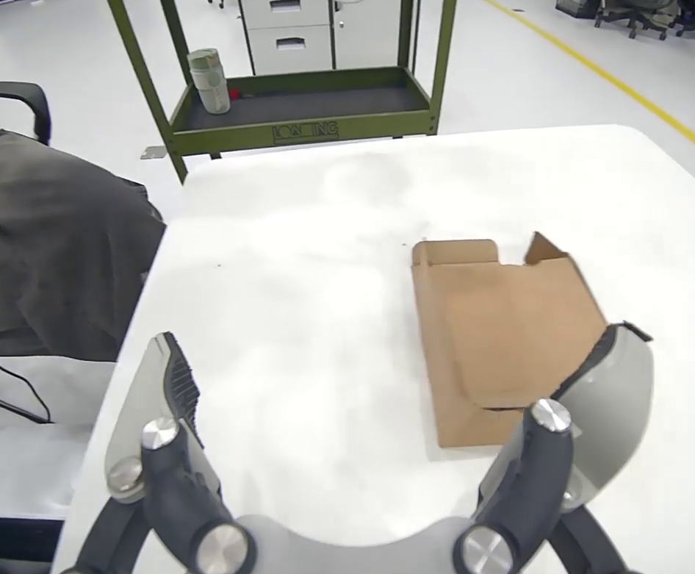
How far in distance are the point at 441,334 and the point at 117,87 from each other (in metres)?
3.036

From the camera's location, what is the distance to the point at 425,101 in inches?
35.67

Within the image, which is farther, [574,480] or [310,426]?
[310,426]

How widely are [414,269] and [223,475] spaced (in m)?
0.203

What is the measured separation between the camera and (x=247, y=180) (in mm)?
435

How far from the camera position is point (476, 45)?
273.1 cm

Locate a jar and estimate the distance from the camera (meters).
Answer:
[208,82], 0.910 meters

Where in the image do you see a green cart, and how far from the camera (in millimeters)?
(324, 103), 983 millimeters

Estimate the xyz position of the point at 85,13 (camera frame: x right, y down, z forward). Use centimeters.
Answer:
(-276.0, -287.8, 372.4)

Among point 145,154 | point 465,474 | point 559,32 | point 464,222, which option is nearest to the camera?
point 465,474

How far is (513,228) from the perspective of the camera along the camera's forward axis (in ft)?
1.113

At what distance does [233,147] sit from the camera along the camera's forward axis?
0.848m

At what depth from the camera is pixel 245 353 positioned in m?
0.274

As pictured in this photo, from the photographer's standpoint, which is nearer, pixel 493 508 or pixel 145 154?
pixel 493 508

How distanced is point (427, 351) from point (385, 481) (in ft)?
0.303

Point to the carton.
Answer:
(506, 320)

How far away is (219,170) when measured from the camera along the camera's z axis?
0.456 meters

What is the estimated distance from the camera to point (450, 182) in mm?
398

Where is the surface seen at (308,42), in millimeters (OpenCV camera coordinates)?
(-163, -983, 1454)

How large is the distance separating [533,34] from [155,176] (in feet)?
10.508
